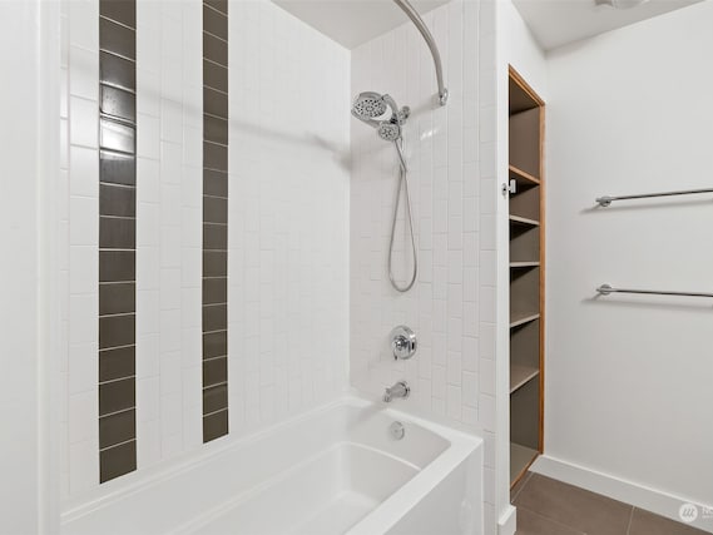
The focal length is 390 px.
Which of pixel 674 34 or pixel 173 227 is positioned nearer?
pixel 173 227

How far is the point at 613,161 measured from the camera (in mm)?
1849

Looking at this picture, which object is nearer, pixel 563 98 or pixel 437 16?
pixel 437 16

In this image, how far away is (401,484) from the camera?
1617 mm

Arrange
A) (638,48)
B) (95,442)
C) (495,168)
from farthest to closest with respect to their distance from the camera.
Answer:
(638,48) → (495,168) → (95,442)

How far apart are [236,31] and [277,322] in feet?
3.74

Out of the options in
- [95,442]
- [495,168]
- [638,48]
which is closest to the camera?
[95,442]

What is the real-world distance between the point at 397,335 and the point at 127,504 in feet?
3.63

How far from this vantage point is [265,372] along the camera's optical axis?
1.60m

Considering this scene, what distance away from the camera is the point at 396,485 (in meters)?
1.64

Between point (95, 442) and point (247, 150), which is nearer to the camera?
point (95, 442)

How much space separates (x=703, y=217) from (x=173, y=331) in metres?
2.18

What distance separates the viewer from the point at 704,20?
63.6 inches

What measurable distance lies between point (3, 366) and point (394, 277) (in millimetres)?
1539

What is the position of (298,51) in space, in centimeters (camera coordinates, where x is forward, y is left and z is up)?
(172, 25, 95)

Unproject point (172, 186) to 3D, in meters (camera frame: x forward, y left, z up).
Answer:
(1.33, 0.62, 0.27)

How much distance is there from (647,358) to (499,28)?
161 cm

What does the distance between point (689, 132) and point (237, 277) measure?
6.66 feet

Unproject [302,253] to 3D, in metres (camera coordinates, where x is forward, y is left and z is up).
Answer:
(1.75, 0.24, 0.06)

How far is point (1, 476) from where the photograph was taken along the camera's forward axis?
0.33 meters

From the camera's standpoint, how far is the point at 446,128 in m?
1.62

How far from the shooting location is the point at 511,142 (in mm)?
2196

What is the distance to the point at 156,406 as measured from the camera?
1293 millimetres
